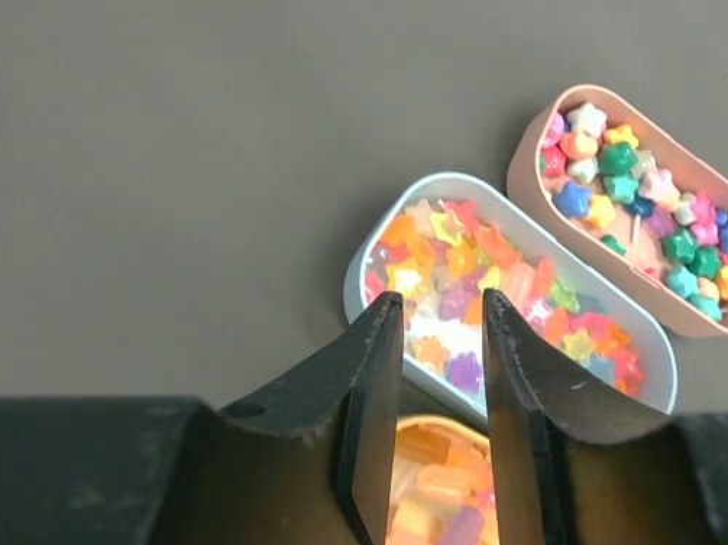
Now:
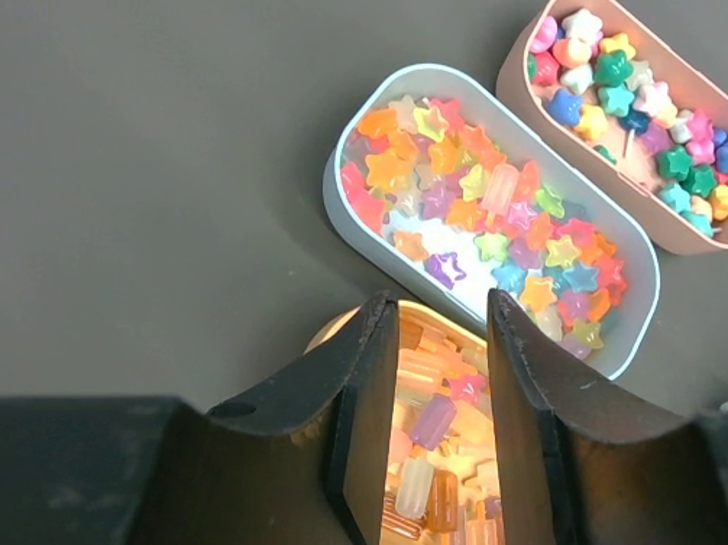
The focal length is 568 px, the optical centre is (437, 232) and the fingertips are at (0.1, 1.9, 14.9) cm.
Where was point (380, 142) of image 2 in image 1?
[400, 250]
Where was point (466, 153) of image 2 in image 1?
[482, 254]
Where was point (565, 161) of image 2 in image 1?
[576, 257]
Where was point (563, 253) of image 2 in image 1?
[580, 347]
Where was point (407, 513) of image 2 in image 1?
out of view
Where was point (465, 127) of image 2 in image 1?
[480, 228]
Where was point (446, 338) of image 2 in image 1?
[472, 448]
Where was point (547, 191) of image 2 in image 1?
[562, 285]
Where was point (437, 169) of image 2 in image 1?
[455, 272]
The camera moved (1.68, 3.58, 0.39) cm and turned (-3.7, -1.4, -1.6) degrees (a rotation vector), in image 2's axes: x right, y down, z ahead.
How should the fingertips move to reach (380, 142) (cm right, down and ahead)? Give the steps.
Match in image 1: (400, 250)
Lens distortion: small
Without the rotation = (400, 250) rotated by (3.7, 1.4, 1.6) degrees = (414, 212)
Parallax in y = 212 − 142 = 70 px
Pixels from centre = 212 − 232 = -20 px
Depth = (focal length × move down − pixels from centre × move ahead) ÷ parallax = (568 × 3.58 − (-20) × 0.39) ÷ 70 = (2033.44 − (-7.8)) ÷ 70 = 2041.24 ÷ 70 = 29.2 cm
Right of the camera = (x − centre x) × depth ÷ focal length = (380 − 437) × 29.2 ÷ 568 = -2.9 cm
Down from the camera = (y − centre y) × depth ÷ focal length = (142 − 232) × 29.2 ÷ 568 = -4.6 cm
Offset = (right, down, depth) − fingertips = (-2.9, -4.6, 29.2) − (0.1, 1.9, 14.9) = (-3.0, -6.5, 14.3) cm
Between the fingers? no
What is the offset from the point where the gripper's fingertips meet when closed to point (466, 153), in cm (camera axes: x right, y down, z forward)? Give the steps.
Match in image 1: (482, 254)
Lens distortion: small
Without the rotation = (482, 254) rotated by (3.7, 1.4, 1.6) degrees = (496, 219)
Parallax in y = 219 − 153 = 66 px
Pixels from centre = 219 − 232 = -13 px
Depth = (focal length × move down − pixels from centre × move ahead) ÷ parallax = (568 × 3.58 − (-13) × 0.39) ÷ 66 = (2033.44 − (-5.07)) ÷ 66 = 2038.51 ÷ 66 = 30.9 cm
Right of the camera = (x − centre x) × depth ÷ focal length = (466 − 437) × 30.9 ÷ 568 = 1.6 cm
Down from the camera = (y − centre y) × depth ÷ focal length = (153 − 232) × 30.9 ÷ 568 = -4.3 cm
Offset = (right, down, depth) − fingertips = (1.6, -4.3, 30.9) − (0.1, 1.9, 14.9) = (1.5, -6.2, 16.0) cm
Between the fingers? no
